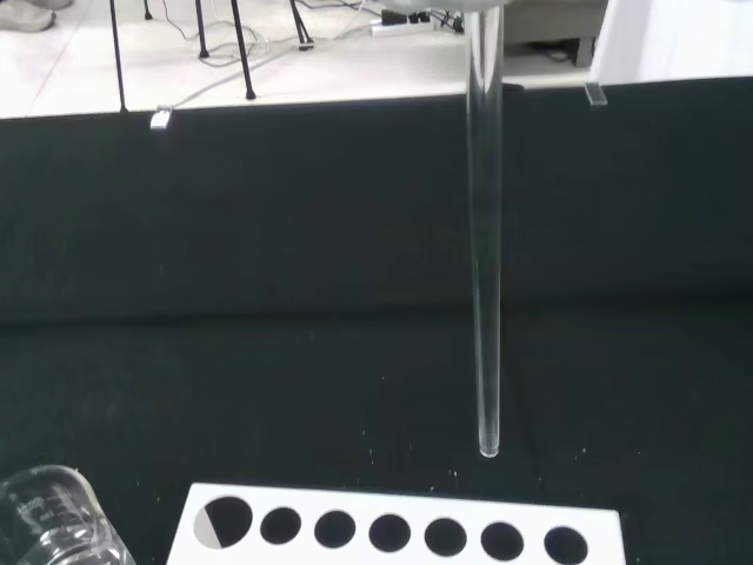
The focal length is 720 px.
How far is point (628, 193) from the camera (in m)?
0.703
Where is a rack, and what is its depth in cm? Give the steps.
Position in the image: (401, 530)
Opposite edges: (179, 524), (619, 524)
Apparent size = 619 - 179 = 440 px
Real size ~ 23.0 cm
Distance = focal length * real size / apparent size = 720 * 23.0 / 440 = 37.6 cm
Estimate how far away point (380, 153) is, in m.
0.764
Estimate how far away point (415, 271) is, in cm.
63.4
